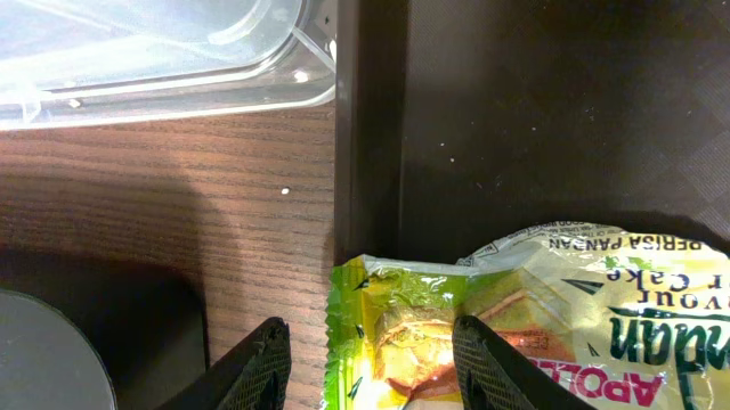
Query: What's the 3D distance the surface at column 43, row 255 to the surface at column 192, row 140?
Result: Approximately 8.2 cm.
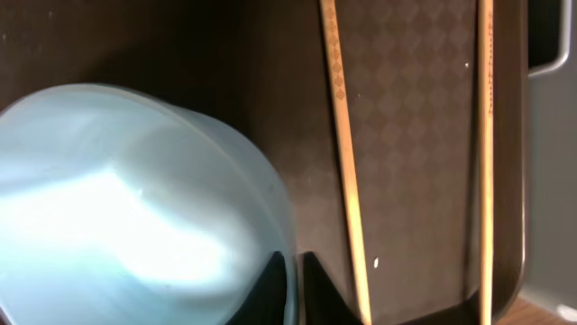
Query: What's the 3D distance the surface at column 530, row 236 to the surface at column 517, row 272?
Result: Approximately 2.8 cm.
